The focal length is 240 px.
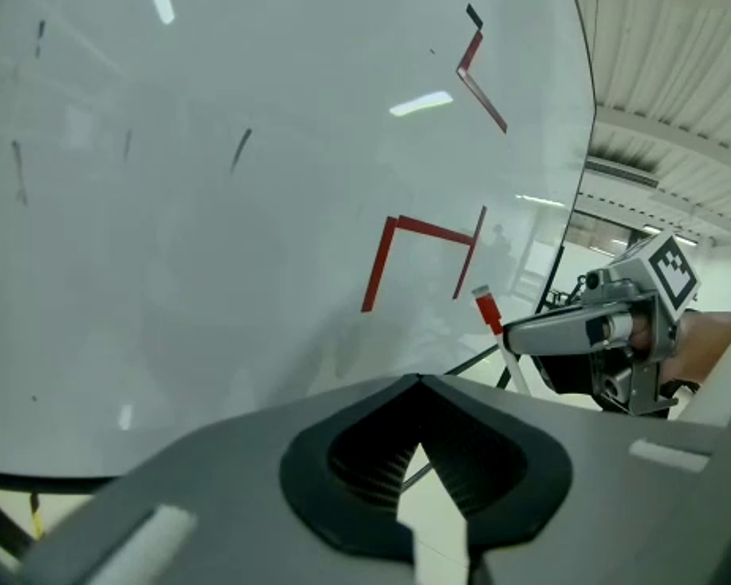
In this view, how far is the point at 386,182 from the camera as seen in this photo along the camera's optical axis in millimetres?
159

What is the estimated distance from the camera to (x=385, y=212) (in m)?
0.171

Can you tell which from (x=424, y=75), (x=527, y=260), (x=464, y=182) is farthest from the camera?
(x=527, y=260)

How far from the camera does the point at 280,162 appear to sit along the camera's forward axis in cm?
11.7

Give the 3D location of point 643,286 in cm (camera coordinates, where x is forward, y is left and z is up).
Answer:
(11.6, -22.6, -0.4)

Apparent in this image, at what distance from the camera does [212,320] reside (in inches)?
5.22

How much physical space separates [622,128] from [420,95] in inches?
120.40

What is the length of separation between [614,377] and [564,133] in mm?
504

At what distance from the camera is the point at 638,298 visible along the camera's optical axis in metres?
0.114

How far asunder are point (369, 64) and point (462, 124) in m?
0.109

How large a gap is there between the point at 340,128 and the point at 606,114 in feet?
10.097

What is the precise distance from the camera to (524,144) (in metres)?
0.249

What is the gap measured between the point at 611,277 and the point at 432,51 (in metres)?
0.263

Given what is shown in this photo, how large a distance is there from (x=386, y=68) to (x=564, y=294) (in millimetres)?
4877

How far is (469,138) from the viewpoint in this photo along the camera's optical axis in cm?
18.4

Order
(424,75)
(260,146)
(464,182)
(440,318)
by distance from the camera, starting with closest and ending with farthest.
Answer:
(260,146)
(424,75)
(464,182)
(440,318)

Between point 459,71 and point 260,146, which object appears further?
point 459,71

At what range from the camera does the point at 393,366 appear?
264 mm

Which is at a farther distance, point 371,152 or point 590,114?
point 590,114

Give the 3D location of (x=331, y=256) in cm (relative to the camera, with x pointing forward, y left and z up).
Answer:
(16.2, 2.3, 2.4)

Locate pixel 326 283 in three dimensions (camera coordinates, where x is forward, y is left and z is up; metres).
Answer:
(0.169, 0.027, 0.006)

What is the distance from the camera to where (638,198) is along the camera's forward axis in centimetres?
207.8
